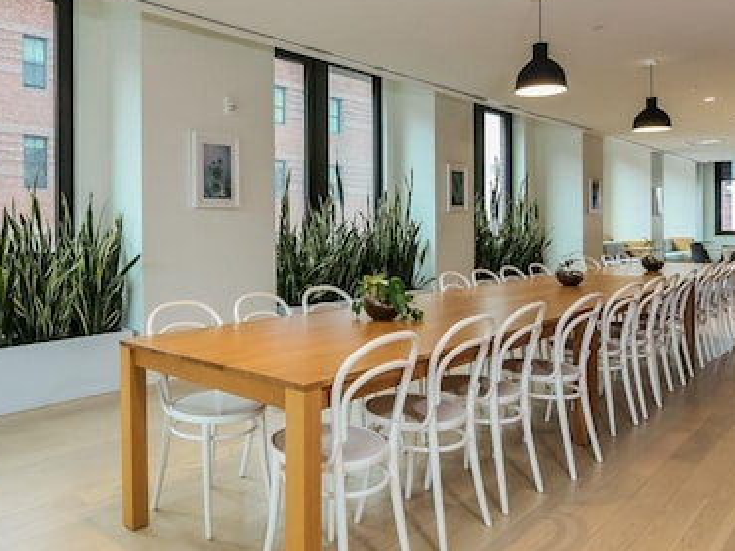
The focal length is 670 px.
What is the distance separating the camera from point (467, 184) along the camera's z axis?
8078 millimetres

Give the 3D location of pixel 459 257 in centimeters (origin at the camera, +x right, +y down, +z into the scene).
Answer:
(104, -22, 796)

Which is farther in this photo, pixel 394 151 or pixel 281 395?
pixel 394 151

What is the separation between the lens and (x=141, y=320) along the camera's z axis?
4763mm

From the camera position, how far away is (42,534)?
255cm

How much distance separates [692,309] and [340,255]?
3048mm

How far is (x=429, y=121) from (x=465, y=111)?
2.51ft

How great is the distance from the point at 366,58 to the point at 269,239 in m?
1.87

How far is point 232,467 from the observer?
3.34m

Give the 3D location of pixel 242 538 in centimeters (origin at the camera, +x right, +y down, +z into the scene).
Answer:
(-50, 102, 263)

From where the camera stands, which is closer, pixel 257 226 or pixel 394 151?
pixel 257 226

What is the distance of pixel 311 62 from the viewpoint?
21.4 feet

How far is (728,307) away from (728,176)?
11.0 m

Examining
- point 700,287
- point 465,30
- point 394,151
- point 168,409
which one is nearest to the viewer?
point 168,409

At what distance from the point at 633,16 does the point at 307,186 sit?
3.12 meters

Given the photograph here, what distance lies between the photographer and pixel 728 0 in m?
4.50

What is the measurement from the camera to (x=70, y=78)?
4761 mm

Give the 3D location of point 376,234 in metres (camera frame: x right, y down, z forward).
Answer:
(0.07, -0.43, 6.84)

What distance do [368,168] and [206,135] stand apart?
2.70 metres

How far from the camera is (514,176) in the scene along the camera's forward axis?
10232 mm

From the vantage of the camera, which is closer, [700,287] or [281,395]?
[281,395]

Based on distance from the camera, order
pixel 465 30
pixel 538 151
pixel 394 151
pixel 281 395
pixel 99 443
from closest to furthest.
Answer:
pixel 281 395 → pixel 99 443 → pixel 465 30 → pixel 394 151 → pixel 538 151

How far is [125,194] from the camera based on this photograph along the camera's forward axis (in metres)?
4.79
